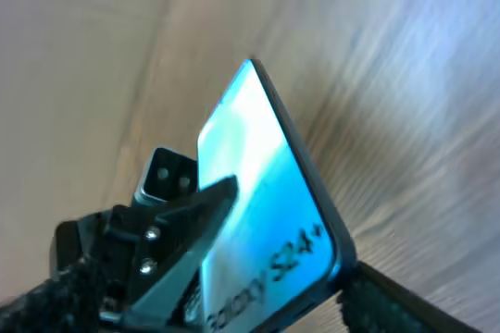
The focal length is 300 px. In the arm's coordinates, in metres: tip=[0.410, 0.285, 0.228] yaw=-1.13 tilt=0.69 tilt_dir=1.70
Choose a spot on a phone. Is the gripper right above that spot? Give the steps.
Phone: at (259, 176)
Spot straight below the gripper: (264, 249)
Offset right in the picture ≈ -0.017 m
Offset up in the picture ≈ 0.021 m
Picture right, in the arm's axes = (cos(yaw), sin(yaw)) = (cos(-1.13), sin(-1.13)) = (0.427, -0.904)
Picture up, in the arm's axes = (-sin(yaw), cos(yaw)) = (0.904, 0.427)
Move = offset right × picture right + offset up × picture up = -0.017 × (0.427, -0.904) + 0.021 × (0.904, 0.427) = (0.012, 0.024) m
Goal = tip + move = (0.410, 0.285) + (0.012, 0.024) = (0.422, 0.309) m
Distance to move = √(0.012² + 0.024²) = 0.027 m
Lined up (within 0.02 m)? 0.027 ≥ 0.02, so no
